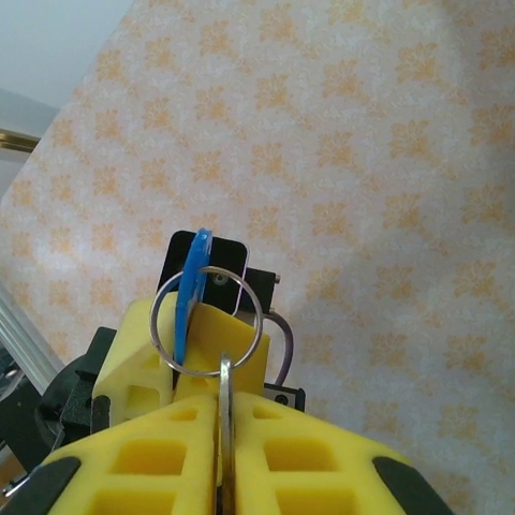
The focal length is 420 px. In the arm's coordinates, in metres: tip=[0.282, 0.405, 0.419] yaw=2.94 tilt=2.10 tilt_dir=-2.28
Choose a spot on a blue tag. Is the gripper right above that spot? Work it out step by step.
Blue tag: pixel (192, 281)
Where the gripper would land: (225, 411)
Error right in the picture ≈ 0.013 m (measured in the arm's xy plane; from this camera angle, the point appears left of the landing spot)
Error up in the picture ≈ -0.010 m (measured in the arm's xy plane; from this camera angle, the point appears above the landing spot)
Picture right, in the arm's axes = (cos(yaw), sin(yaw)) = (cos(2.94), sin(2.94)) = (-0.980, 0.200)
Picture up, in the arm's axes = (-sin(yaw), cos(yaw)) = (-0.200, -0.980)
Move = error right × picture right + error up × picture up = 0.013 × (-0.980, 0.200) + (-0.010) × (-0.200, -0.980) = (-0.011, 0.012) m
New position = tip + move = (0.282, 0.405) + (-0.011, 0.012) = (0.271, 0.417) m
Distance to move = √((-0.011)² + 0.012²) = 0.016 m
Lined up (within 0.02 m)? 0.016 < 0.02, so yes
